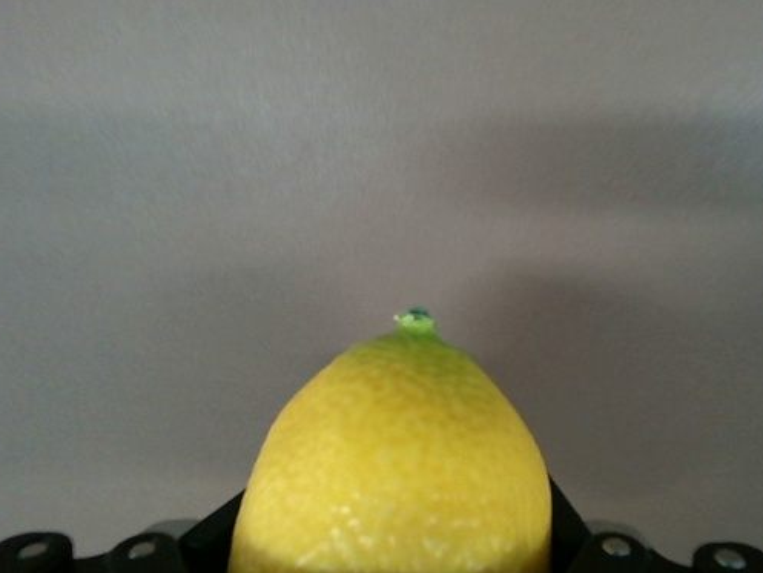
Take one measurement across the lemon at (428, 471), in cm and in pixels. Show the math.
Real span ≈ 5.8 cm
Opposite edges: (252, 471), (545, 471)
Span in the image = 545 − 252 = 293 px
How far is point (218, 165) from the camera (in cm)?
21.1
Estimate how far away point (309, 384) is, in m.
0.124
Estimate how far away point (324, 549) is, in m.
0.096
